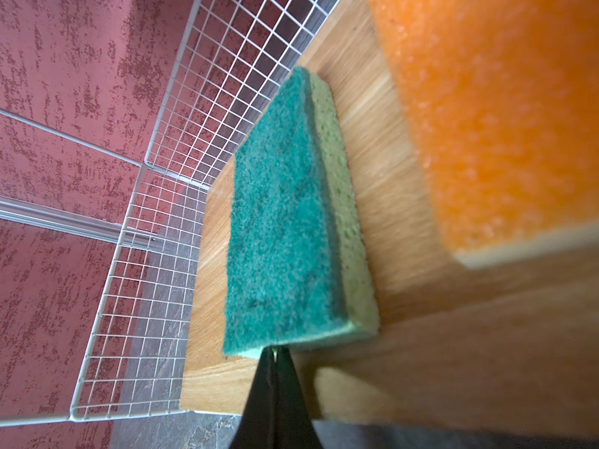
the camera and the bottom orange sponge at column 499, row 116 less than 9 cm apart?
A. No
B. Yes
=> B.
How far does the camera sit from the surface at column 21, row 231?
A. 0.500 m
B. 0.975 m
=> A.
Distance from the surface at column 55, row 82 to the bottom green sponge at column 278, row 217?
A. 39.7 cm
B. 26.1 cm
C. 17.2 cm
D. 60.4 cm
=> A.
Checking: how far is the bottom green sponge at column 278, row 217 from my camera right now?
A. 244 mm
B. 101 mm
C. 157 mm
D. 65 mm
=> B.
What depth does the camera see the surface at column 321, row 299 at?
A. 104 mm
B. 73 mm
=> B.
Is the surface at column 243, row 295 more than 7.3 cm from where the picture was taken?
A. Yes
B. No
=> A.
